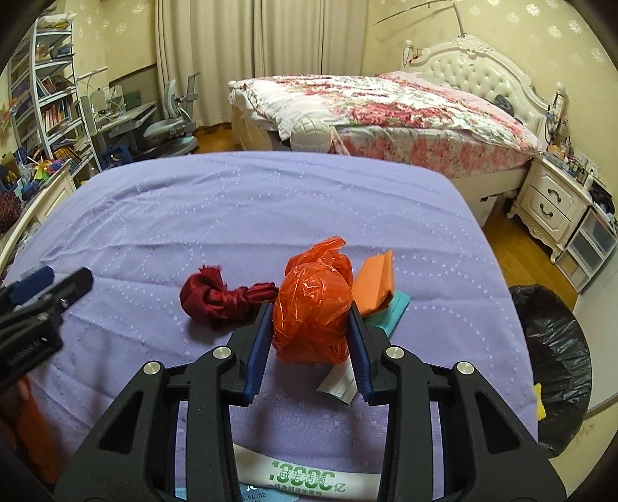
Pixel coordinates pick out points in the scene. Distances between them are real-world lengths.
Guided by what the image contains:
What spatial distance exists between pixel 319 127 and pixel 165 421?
503 mm

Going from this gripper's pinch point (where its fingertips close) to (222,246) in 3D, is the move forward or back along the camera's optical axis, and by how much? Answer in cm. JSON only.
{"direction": "forward", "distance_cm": 7.4}

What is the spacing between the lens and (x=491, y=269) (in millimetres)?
181

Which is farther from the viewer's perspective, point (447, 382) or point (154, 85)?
point (154, 85)

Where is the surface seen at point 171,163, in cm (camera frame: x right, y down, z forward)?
(-23.9, -14.9, 34.4)

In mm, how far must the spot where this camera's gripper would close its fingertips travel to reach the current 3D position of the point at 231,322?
60

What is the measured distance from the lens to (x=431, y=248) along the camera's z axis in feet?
0.659

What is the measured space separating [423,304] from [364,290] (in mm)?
51

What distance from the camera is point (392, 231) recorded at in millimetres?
216

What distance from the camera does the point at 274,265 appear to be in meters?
0.188

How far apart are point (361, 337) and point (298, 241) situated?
13.3cm

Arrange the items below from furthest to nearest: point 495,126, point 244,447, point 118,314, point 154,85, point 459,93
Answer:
point 154,85, point 459,93, point 495,126, point 118,314, point 244,447

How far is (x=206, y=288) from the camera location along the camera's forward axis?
142mm

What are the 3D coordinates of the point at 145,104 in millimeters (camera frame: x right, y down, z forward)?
(-1746, -1530, 1717)

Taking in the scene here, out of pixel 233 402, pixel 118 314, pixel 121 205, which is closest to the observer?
pixel 233 402

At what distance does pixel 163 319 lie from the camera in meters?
0.149

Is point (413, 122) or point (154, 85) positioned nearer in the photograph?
point (413, 122)

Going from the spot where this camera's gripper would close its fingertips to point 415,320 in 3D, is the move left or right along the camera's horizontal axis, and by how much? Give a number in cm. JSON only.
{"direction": "right", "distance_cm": 7.4}

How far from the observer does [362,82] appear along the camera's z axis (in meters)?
1.277

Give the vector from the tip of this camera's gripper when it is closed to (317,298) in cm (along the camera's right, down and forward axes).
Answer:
(0.2, -1.6, -3.0)

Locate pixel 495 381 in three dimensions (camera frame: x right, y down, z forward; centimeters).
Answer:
(12.9, 9.2, 10.9)

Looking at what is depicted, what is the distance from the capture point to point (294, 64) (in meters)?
2.142

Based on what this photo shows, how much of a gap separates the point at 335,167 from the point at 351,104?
0.402m

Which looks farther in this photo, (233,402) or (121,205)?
(121,205)

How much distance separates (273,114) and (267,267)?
1.861 feet

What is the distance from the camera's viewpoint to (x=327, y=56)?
2.174m

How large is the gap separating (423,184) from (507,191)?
142.6 centimetres
